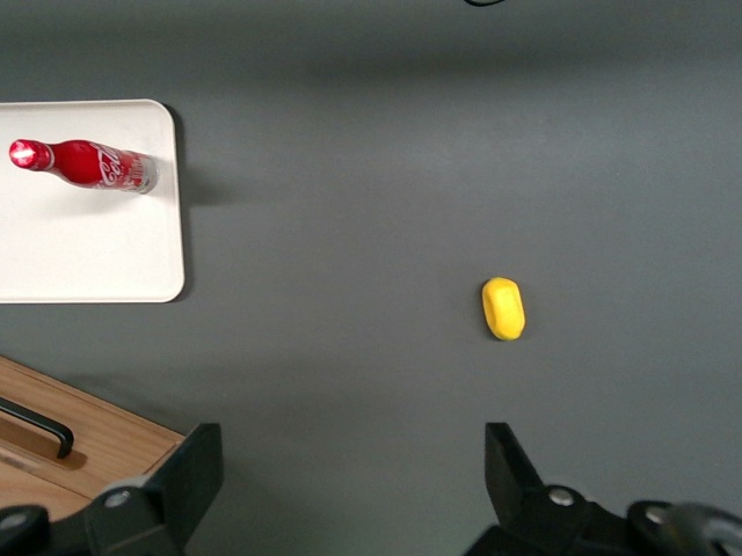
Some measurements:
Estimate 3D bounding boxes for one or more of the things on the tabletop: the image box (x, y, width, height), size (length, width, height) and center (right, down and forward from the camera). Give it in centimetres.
1. yellow object: [482, 277, 43, 64]; [7.8, 4.5, 4.6]; [16.7, 3.9, 57.0] cm

